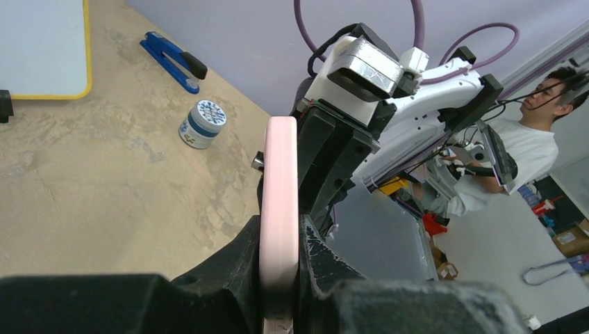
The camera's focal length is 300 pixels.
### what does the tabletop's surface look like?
it's a tan surface with a mottled, slightly blotchy look.

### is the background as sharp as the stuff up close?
no, the background looks a bit soft and grainy compared with the closer things.

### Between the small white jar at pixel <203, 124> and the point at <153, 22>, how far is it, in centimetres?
39.6

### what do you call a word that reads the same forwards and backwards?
it's called a palindrome, like 'level'.

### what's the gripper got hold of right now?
it seems to be holding a long pale pink stick-like object upright between its dark fingers.

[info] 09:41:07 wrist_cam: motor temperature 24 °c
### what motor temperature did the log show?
the log showed a motor temperature of 24 °c.

